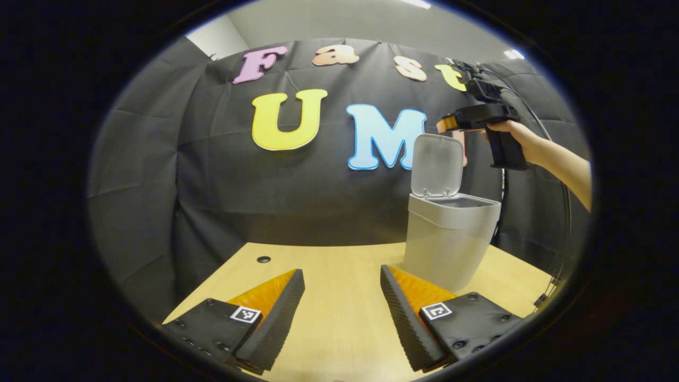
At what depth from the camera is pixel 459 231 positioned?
301 mm

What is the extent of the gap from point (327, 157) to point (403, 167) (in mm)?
350

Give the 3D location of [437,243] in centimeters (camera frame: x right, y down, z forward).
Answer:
(23.5, 12.7, 33.8)

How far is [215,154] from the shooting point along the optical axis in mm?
666

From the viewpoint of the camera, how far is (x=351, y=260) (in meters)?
0.64

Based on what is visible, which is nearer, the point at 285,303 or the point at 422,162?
the point at 285,303

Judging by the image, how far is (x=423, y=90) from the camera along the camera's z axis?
2.197 feet

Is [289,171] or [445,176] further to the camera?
[289,171]

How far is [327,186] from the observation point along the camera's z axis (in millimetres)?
718

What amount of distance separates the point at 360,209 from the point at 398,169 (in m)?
0.26

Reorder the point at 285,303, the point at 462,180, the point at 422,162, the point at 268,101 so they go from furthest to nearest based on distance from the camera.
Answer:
the point at 462,180 → the point at 268,101 → the point at 422,162 → the point at 285,303

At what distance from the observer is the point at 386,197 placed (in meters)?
0.74

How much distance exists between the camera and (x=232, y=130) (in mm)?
654

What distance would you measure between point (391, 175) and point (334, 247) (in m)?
0.46

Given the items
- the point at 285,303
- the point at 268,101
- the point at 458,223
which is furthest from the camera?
the point at 268,101

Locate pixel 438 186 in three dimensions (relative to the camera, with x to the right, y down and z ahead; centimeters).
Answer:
(33.6, -3.6, 49.7)

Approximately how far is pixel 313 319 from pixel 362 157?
26.98 inches

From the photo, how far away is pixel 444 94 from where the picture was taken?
676mm

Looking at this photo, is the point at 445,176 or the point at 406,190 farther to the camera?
the point at 406,190

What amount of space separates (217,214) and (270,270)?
18.00 inches

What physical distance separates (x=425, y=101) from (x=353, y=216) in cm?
78.9

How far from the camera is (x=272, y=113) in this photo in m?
0.65

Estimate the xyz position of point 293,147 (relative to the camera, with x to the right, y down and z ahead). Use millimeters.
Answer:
(-190, -235, 684)
